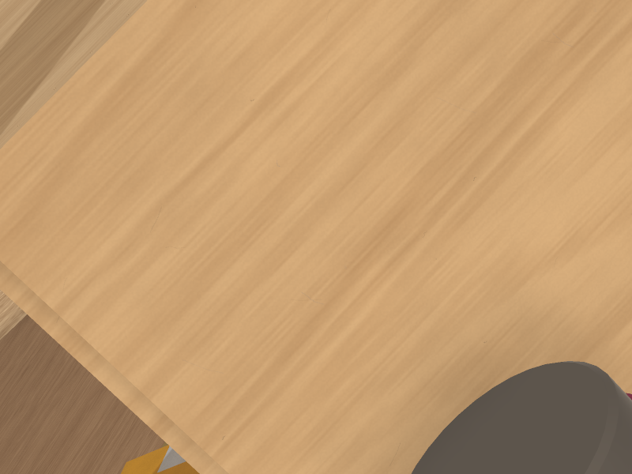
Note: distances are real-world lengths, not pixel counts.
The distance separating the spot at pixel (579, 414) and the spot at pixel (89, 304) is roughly 5.5in.
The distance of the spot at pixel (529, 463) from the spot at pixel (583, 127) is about 4.5in.
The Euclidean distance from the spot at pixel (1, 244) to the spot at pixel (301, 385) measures 3.9in.
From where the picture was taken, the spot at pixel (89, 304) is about 22.7in away.
